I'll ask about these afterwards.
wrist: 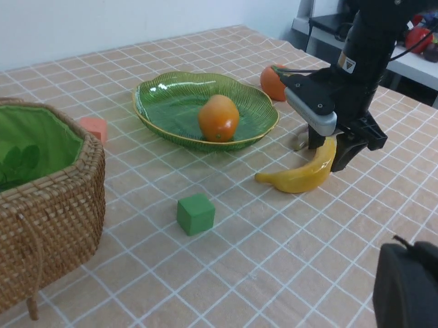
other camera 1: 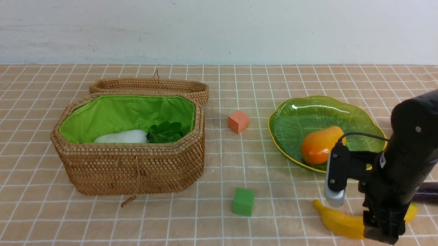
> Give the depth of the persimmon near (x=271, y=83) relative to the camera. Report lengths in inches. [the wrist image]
approximately 32.5 inches
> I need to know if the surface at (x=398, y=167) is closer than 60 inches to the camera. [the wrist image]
yes
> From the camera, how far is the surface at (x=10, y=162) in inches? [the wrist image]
approximately 19.4 inches
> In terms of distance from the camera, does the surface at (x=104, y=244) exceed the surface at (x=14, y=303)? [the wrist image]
yes
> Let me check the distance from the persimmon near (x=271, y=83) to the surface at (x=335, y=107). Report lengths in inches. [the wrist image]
approximately 13.6 inches
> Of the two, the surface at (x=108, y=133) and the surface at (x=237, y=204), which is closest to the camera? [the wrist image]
the surface at (x=237, y=204)
